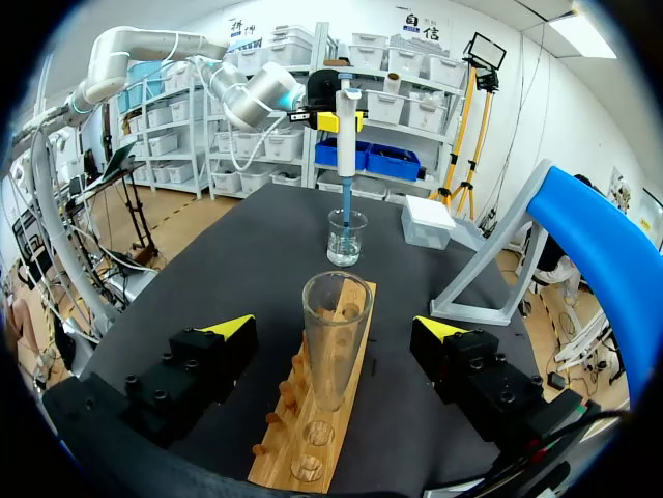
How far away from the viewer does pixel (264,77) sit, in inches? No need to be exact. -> 14 in.
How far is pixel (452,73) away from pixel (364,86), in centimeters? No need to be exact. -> 86 cm.
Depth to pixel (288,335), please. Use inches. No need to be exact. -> 10 in.
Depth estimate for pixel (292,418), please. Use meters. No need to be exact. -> 0.16 m.
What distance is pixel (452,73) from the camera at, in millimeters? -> 1092 mm.
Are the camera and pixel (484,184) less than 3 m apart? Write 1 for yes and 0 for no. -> 1
